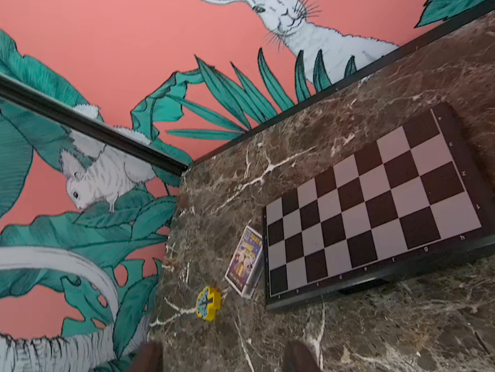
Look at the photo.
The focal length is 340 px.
[request] Teleop here, how wide is the chessboard so I can set the jaws, in inches? Tell me briefly.
[reply] Measured across, the chessboard comes to 5.6in.
[request] What's the distance from my viewpoint to the chessboard, in inches? Tell me briefly.
[reply] The distance from the camera to the chessboard is 13.9in.
[request] How long is the chessboard from one end to the other, in inches? Tell me briefly.
[reply] At its longest, the chessboard measures roughly 10.7in.
